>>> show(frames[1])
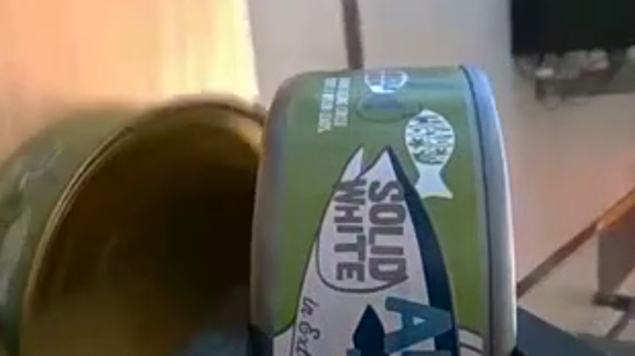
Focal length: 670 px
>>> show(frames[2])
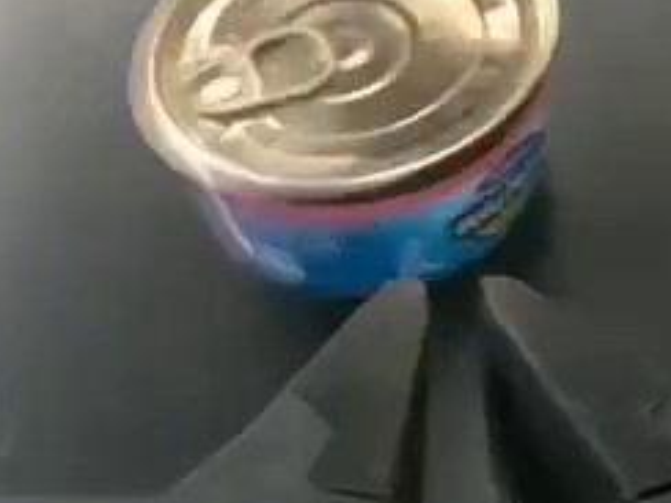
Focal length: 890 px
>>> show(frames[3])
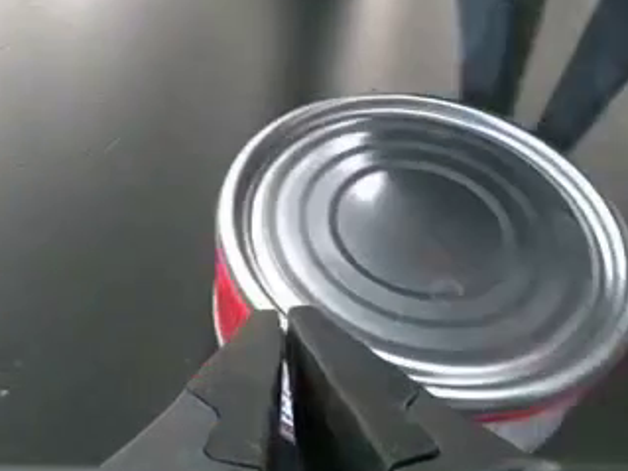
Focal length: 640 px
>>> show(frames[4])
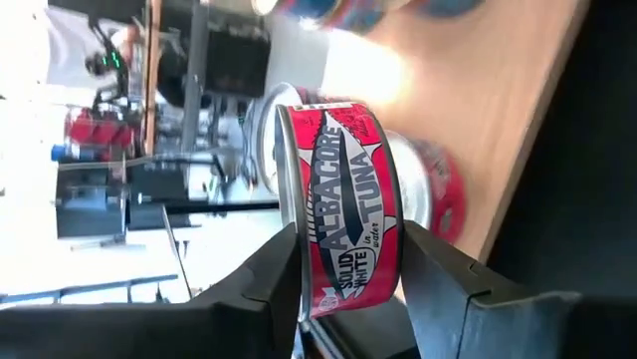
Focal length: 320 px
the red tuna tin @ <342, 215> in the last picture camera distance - 3.6 inches
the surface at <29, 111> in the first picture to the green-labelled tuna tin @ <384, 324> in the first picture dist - 3.9 inches
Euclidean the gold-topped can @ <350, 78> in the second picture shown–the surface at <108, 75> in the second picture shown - 4.5 inches
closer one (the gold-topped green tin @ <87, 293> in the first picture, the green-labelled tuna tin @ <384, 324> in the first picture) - The green-labelled tuna tin
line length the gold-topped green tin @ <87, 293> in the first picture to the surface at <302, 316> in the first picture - 3.3 inches
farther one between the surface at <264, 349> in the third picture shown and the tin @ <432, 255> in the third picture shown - The tin @ <432, 255> in the third picture shown
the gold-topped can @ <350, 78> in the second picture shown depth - 6.5 inches
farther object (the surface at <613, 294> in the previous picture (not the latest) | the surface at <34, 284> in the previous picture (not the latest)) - The surface at <34, 284> in the previous picture (not the latest)
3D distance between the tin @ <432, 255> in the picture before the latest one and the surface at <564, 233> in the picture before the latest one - 1.0 inches
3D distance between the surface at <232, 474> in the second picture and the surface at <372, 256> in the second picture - 4.4 inches
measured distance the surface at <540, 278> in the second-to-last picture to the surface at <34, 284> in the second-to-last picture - 4.3 inches
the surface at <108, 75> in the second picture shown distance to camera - 10.1 inches
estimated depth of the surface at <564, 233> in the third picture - 5.1 inches
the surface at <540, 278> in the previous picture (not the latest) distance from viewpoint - 4.9 inches
